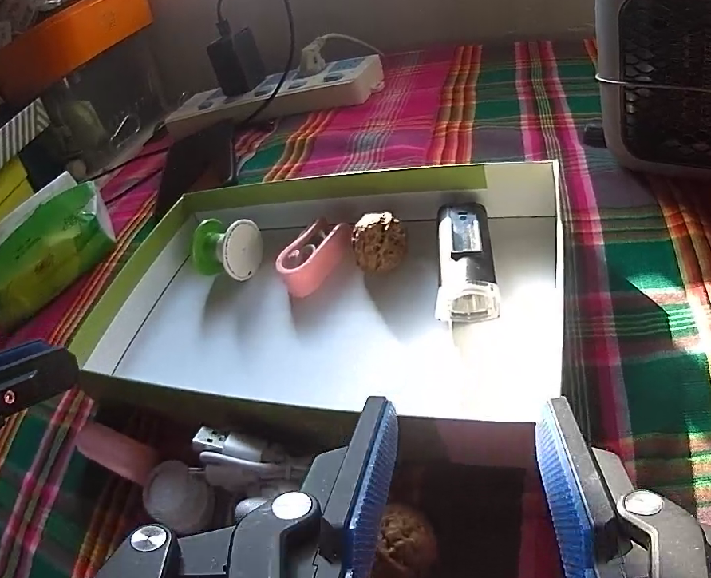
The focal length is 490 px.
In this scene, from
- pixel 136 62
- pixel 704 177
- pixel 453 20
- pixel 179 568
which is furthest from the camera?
pixel 136 62

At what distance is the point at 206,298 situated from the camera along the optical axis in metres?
0.287

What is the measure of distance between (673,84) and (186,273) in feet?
1.023

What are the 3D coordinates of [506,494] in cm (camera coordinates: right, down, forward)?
(5.0, 7.2, 15.4)

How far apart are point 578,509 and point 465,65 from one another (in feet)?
1.553

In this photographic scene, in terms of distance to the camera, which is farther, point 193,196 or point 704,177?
point 193,196

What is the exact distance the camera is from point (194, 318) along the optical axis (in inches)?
10.91

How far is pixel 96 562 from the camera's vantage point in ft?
0.594

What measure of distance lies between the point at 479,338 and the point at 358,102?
1.026 ft

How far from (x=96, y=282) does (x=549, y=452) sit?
36.1 centimetres

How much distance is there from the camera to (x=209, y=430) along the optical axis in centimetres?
17.7

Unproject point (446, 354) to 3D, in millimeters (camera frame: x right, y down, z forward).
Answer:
(38, 28, 206)

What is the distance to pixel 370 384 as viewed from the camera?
20.7 cm

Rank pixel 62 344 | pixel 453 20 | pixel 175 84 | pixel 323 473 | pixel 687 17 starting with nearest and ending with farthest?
1. pixel 323 473
2. pixel 687 17
3. pixel 62 344
4. pixel 453 20
5. pixel 175 84

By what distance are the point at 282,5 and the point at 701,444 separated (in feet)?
2.084

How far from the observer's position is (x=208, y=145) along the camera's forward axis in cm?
45.1

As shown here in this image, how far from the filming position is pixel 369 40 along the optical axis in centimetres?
55.8

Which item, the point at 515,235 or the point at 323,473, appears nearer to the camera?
the point at 323,473

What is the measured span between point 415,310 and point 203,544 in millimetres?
166

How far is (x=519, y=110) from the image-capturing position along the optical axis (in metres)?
0.356

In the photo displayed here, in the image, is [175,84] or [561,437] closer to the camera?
[561,437]

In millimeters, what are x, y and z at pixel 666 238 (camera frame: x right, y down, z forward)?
(157, -27, 213)

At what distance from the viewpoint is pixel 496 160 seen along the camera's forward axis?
308mm
